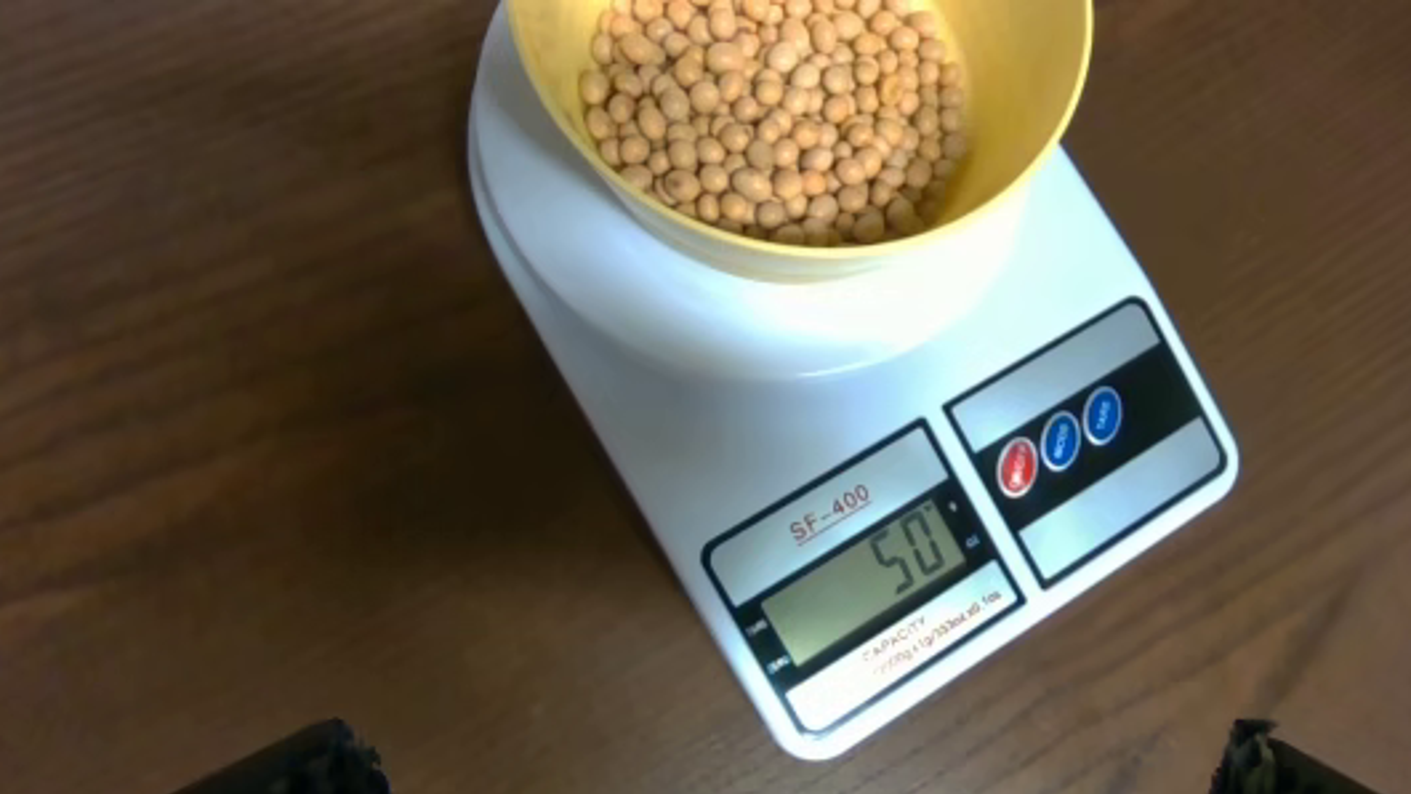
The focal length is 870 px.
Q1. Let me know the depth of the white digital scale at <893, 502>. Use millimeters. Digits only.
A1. 221

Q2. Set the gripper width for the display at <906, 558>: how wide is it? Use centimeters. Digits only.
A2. 1.8

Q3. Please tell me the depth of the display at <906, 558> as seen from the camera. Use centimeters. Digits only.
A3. 22.0

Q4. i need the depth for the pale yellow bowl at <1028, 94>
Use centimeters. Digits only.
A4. 19.1

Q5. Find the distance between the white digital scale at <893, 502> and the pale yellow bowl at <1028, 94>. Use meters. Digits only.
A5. 0.100

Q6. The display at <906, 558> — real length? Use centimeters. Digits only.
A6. 5.1

